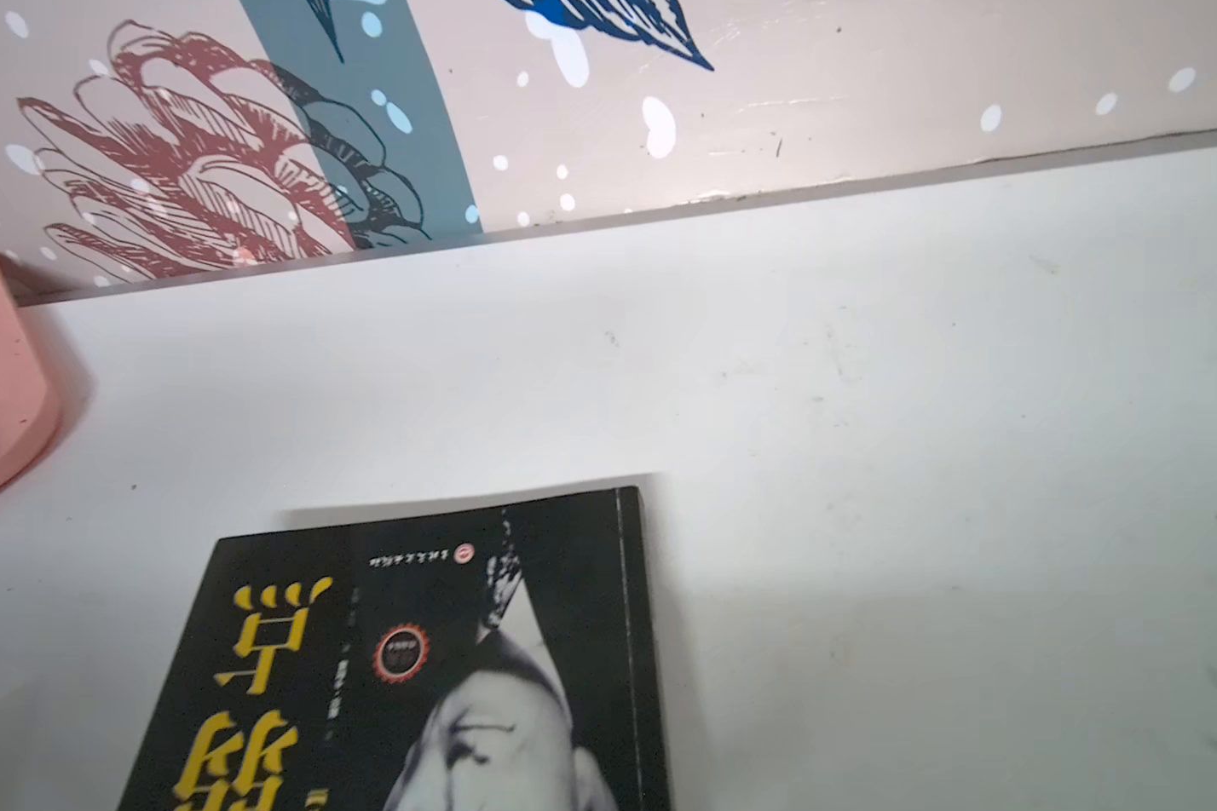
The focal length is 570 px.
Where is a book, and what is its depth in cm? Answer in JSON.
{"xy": [399, 735], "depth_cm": 15.2}
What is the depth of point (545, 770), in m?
0.142
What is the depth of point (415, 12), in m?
0.249
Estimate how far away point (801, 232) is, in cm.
26.5
